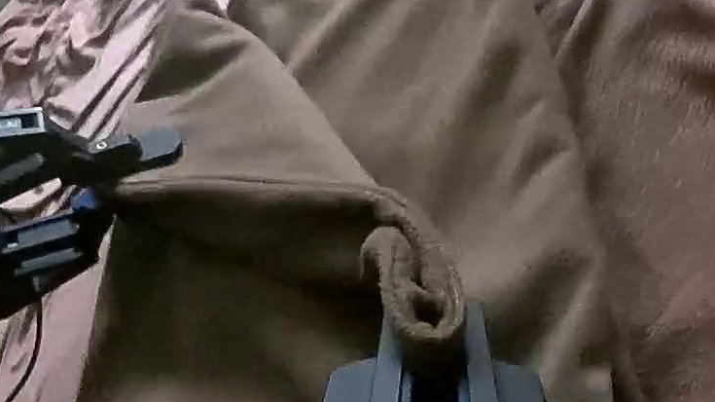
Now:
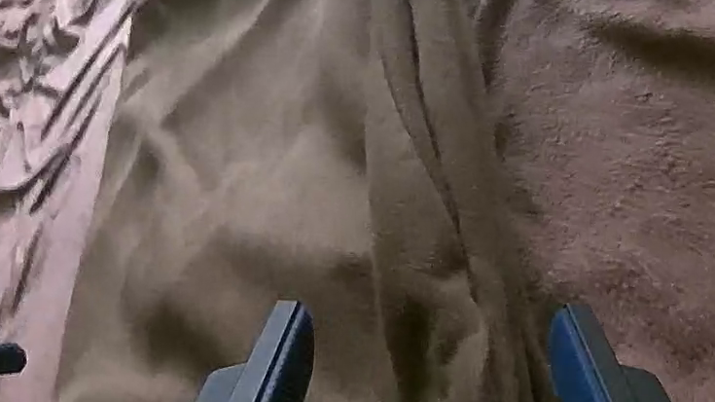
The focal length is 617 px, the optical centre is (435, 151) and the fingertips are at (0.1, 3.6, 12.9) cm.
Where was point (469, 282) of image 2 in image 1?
[578, 322]
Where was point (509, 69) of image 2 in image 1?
[598, 110]
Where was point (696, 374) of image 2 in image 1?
out of view
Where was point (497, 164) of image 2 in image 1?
[591, 206]
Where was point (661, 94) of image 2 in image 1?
out of view
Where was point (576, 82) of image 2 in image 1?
[671, 126]
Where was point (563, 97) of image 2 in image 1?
[659, 141]
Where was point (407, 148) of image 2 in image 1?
[496, 184]
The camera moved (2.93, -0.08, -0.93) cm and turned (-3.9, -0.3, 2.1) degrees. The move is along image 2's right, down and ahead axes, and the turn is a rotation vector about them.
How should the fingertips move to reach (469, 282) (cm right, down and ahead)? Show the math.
In image 1: (578, 322)
Lens distortion: small
Corrected for the turn = (578, 322) rotated by (3.9, 0.3, -2.1) degrees = (584, 272)
Shift in x = 584 - 469 = 115 px
Pixels from centre = 584 - 435 = 149 px
Depth = (focal length * move right - pixels from centre * move ahead) / shift = (617 * 2.93 - 149 * (-0.93)) / 115 = (1807.81 - (-138.57)) / 115 = 1946.38 / 115 = 16.9 cm
Right of the camera = (x - centre x) * depth / focal length = (469 - 435) * 16.9 / 617 = 0.9 cm
Down from the camera = (y - centre y) * depth / focal length = (282 - 151) * 16.9 / 617 = 3.6 cm
From the fingertips = (right, down, depth) - fingertips = (0.9, 3.6, 16.9) - (0.1, 3.6, 12.9) = (0.8, 0.0, 4.0) cm
Between the fingers? no
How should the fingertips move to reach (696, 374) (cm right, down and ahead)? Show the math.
In image 1: out of view, so can't triangulate
Depth ~ 12.5 cm
Right of the camera ~ 6.0 cm
Down from the camera ~ 5.1 cm
From the fingertips = (right, down, depth) - fingertips = (6.0, 5.1, 12.5) - (0.1, 3.6, 12.9) = (5.9, 1.5, -0.4) cm
Between the fingers? no
